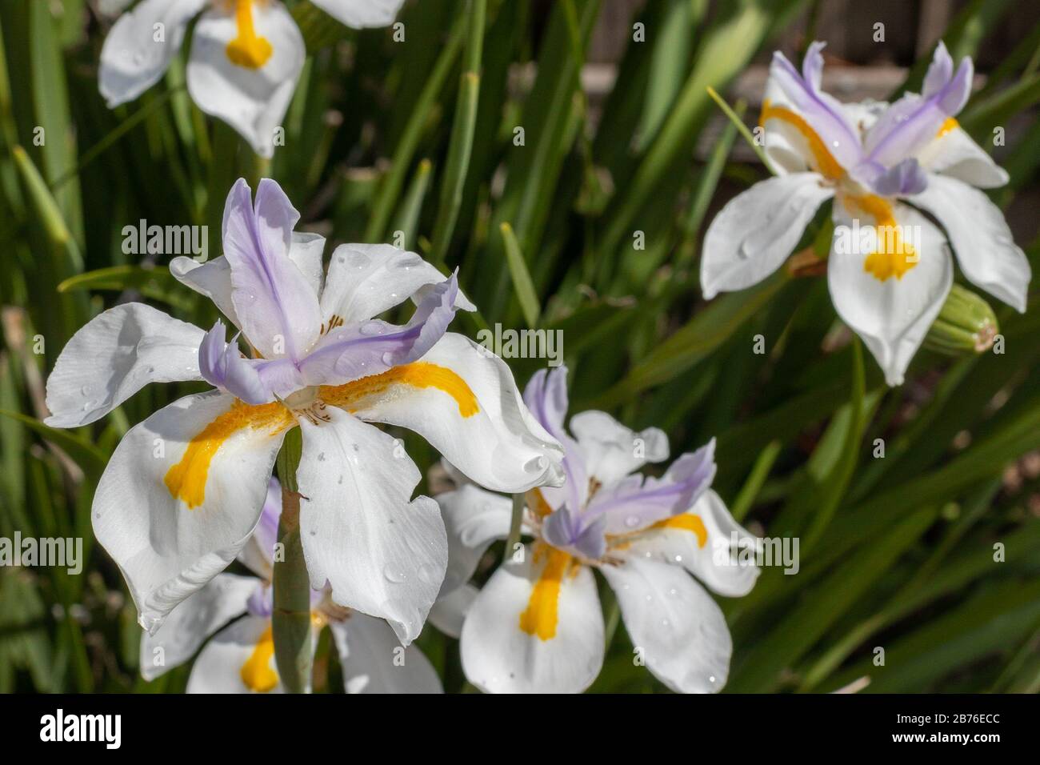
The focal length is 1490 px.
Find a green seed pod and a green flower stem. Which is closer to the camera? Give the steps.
Green seed pod: at (962, 325), depth ≈ 32.1 cm
Green flower stem: at (292, 580), depth ≈ 24.8 cm
Depths: 24.8 < 32.1
Answer: green flower stem
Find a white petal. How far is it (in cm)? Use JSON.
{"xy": [200, 502], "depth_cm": 23.1}
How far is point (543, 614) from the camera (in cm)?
28.9
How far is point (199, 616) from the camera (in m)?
0.308
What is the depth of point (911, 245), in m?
0.319
